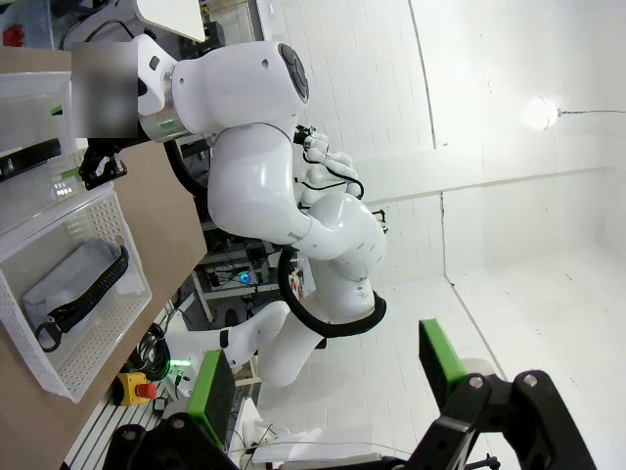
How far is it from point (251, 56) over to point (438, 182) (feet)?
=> 10.6
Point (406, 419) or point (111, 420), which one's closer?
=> point (111, 420)
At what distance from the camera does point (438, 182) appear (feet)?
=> 10.7
